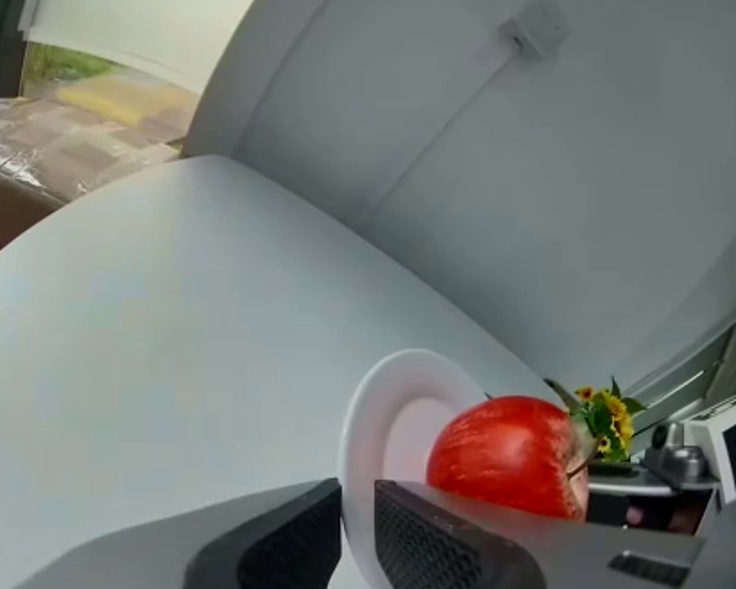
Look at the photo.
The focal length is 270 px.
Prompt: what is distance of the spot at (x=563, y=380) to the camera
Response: 107.2 centimetres from the camera.

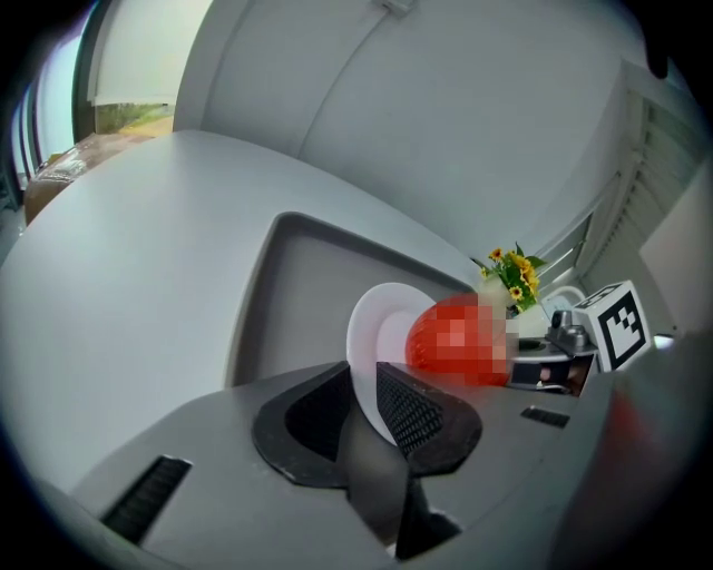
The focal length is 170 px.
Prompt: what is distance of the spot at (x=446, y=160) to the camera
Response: 44.9 centimetres from the camera.

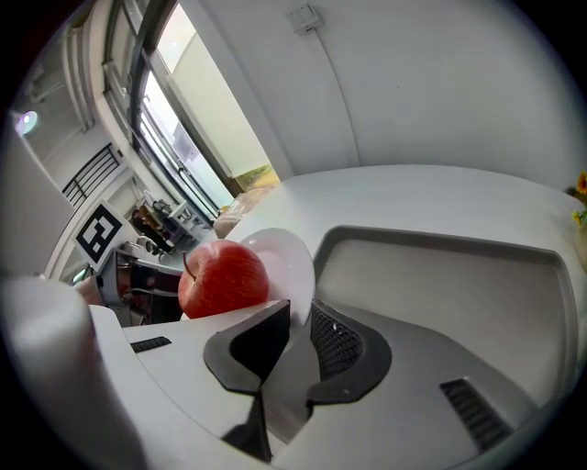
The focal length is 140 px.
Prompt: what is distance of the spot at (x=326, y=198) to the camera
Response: 33.6 centimetres from the camera.

